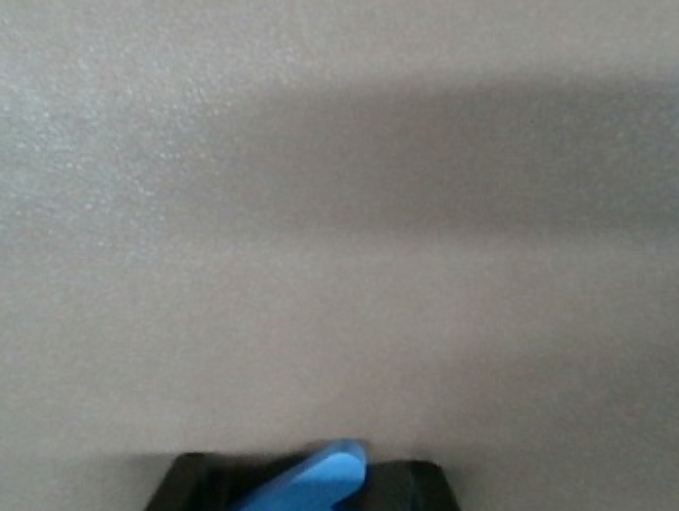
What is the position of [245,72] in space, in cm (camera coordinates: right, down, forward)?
(-1.8, -3.5, 14.6)

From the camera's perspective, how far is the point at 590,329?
14.8 centimetres

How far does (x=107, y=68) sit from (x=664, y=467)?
0.449 ft

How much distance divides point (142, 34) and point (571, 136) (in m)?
0.085

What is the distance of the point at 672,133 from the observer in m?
0.142

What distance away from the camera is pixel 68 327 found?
15.5 cm

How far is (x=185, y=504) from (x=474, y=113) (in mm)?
92

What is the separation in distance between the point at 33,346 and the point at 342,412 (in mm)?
65

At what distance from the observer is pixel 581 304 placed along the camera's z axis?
14.8 centimetres

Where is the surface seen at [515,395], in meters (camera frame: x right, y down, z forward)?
(0.035, 0.028, 0.151)

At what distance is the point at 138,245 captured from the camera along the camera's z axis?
15.2 cm

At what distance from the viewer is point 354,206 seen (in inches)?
5.83

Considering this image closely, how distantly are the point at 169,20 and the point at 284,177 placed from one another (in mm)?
38

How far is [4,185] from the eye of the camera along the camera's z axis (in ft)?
0.498

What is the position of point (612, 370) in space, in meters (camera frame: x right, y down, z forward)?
(0.054, 0.023, 0.149)

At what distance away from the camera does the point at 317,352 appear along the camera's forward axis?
153 mm

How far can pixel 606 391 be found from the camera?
5.91 inches

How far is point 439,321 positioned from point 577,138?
45 mm
